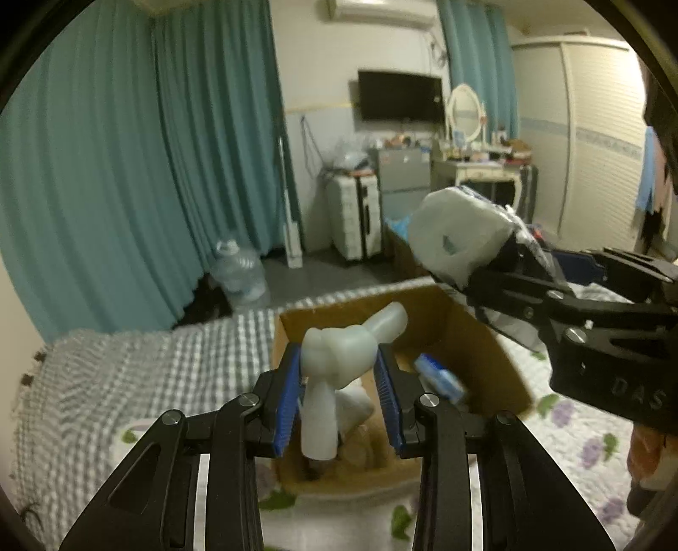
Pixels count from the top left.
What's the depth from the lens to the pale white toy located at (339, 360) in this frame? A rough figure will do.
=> 0.1 m
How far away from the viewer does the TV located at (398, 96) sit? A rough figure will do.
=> 1.6 m
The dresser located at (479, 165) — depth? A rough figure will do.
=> 1.6 m
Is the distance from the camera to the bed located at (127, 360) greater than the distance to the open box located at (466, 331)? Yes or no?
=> yes
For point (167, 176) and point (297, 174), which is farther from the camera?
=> point (297, 174)
